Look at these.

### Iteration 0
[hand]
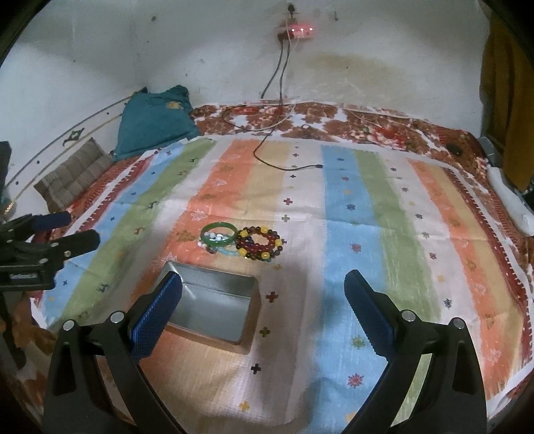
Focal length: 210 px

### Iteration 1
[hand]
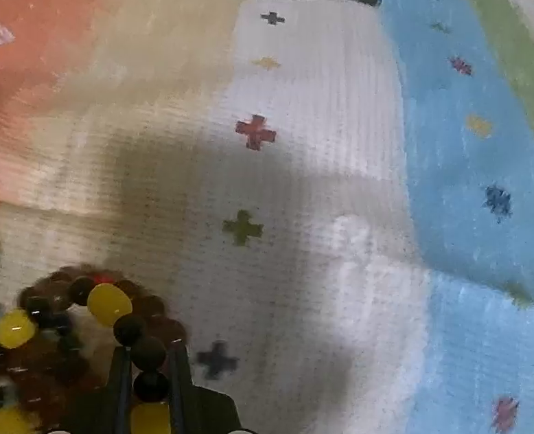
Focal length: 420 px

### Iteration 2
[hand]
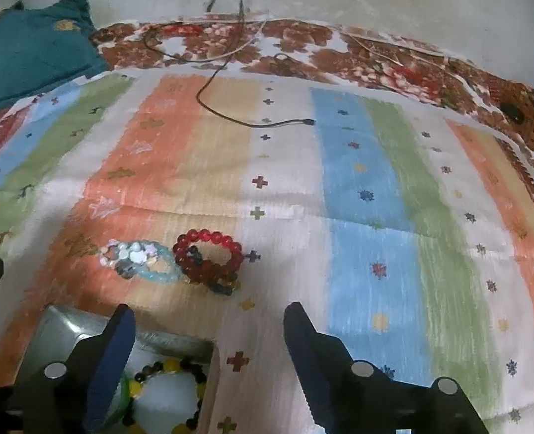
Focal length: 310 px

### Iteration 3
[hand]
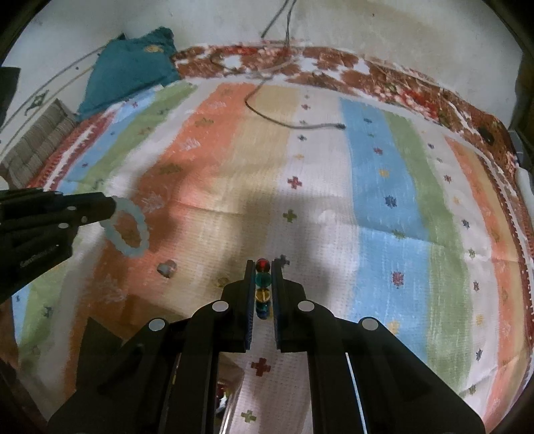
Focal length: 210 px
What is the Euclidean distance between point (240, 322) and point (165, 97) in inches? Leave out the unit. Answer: 23.0
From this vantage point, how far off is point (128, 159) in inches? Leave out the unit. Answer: 11.9
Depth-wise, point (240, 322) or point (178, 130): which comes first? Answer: point (240, 322)
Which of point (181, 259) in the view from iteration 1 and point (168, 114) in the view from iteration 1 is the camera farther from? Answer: point (168, 114) in the view from iteration 1
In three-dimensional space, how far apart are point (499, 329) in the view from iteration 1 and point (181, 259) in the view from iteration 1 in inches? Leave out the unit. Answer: 6.0
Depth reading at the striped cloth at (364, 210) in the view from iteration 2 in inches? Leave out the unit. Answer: 14.6
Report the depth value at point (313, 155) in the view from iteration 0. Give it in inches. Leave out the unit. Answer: 24.1
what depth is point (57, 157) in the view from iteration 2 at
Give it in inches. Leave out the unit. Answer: 15.5
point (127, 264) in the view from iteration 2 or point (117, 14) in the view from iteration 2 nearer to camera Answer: point (127, 264) in the view from iteration 2
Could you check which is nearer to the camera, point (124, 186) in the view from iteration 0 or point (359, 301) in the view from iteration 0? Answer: point (359, 301) in the view from iteration 0
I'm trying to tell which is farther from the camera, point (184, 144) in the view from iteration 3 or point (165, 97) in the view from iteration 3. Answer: point (165, 97) in the view from iteration 3
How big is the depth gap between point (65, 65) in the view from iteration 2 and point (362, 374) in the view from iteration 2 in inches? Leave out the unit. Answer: 20.1
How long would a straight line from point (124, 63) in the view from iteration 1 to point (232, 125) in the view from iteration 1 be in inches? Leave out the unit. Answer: 3.0
